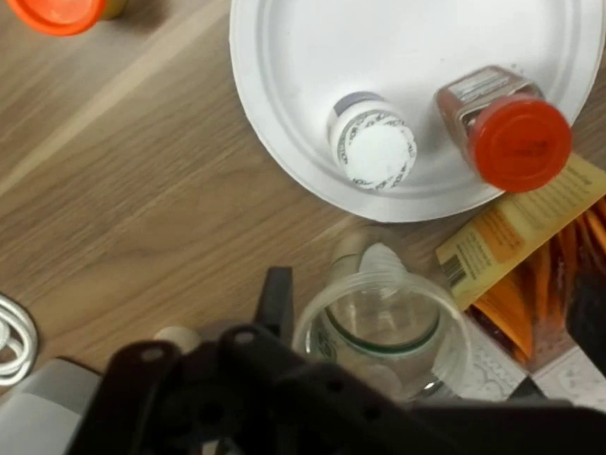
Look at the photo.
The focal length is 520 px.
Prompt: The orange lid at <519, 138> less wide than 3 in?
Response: Yes.

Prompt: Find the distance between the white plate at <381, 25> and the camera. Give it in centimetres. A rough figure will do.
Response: Approximately 32 cm.

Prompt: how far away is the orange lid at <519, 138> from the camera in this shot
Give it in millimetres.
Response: Approximately 234 mm.

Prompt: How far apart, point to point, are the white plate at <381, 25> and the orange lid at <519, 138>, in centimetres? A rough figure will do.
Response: Approximately 13 cm.

